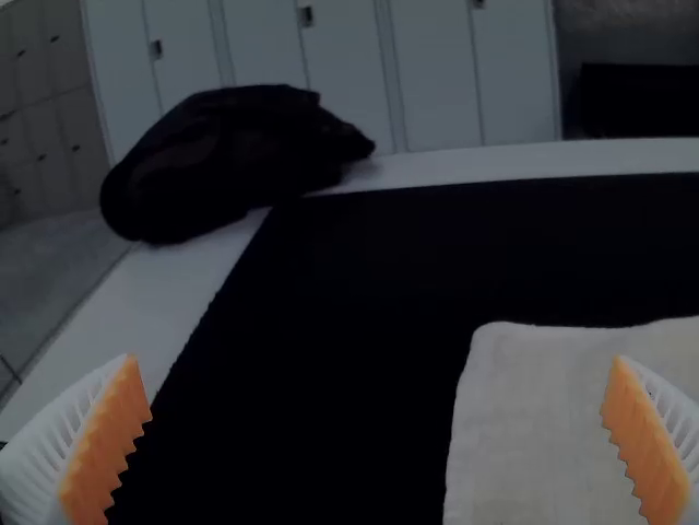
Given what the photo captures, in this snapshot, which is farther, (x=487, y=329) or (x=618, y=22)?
(x=618, y=22)

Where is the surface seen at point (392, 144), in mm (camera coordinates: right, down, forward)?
(69, -774, 3580)

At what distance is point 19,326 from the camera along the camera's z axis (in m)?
2.429

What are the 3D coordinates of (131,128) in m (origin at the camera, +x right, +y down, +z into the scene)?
(-1.671, -0.968, 3.610)

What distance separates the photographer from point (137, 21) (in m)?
3.245

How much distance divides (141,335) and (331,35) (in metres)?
3.035

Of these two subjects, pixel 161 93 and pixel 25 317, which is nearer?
pixel 25 317

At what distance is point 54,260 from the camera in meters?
3.165

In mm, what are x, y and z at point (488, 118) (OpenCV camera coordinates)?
(641, -921, 3446)

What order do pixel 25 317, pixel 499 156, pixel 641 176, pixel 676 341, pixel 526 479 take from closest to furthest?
pixel 526 479
pixel 676 341
pixel 641 176
pixel 499 156
pixel 25 317

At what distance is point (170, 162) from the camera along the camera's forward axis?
0.796 metres

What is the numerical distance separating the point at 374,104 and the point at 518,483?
3.319 meters

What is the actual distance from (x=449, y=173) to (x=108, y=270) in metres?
2.495

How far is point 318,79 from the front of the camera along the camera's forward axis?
340.7 centimetres

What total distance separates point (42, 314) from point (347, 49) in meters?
2.255

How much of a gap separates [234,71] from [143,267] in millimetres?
2951

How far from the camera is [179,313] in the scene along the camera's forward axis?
2.097 feet

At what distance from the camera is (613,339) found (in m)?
0.463

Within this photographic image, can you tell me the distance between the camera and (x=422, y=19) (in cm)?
318.3

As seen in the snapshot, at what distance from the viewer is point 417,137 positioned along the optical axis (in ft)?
11.626

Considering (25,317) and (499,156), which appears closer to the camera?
(499,156)

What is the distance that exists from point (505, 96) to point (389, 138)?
2.452 ft

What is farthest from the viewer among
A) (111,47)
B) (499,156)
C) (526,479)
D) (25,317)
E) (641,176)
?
(111,47)
